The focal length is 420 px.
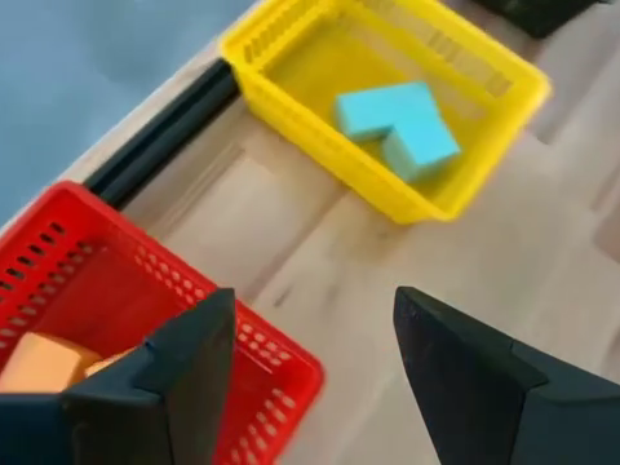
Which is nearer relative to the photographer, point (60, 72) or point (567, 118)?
point (567, 118)

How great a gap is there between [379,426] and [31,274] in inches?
7.73

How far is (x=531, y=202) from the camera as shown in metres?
0.282

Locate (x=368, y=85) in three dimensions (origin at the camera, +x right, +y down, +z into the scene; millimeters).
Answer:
(40, -101, 291)

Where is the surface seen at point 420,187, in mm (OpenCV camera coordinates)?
(69, -28, 269)

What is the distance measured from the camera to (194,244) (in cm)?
24.4

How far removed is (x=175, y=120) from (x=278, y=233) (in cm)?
9.4

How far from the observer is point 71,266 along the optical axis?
223mm

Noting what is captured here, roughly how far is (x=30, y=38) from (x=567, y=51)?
4.728 feet

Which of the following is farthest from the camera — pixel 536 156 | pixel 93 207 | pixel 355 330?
pixel 536 156

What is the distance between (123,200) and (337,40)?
7.24 inches

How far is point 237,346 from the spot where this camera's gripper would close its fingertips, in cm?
13.1

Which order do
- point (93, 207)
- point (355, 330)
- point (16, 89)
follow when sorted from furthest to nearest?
point (16, 89) → point (355, 330) → point (93, 207)

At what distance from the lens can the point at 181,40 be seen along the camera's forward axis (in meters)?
1.265

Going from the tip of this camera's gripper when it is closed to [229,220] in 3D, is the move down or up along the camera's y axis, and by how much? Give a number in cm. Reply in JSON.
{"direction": "up", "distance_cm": 2.7}

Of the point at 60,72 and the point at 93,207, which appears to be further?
the point at 60,72

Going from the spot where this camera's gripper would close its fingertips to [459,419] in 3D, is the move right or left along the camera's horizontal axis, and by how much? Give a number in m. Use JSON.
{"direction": "right", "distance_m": 0.024}

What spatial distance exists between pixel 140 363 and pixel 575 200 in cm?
30.4

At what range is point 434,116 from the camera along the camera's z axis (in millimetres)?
265

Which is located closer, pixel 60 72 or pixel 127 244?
pixel 127 244

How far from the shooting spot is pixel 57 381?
184 mm

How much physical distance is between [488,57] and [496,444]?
238 millimetres

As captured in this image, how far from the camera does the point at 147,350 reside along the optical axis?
6.9 cm

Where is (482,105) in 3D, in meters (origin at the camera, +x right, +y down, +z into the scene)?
(0.109, -0.081, 0.273)

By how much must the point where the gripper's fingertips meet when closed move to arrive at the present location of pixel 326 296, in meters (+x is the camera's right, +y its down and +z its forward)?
(0.006, 0.017, 0.135)

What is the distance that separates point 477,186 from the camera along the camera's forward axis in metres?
0.216

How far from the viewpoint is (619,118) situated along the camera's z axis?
12.35 inches
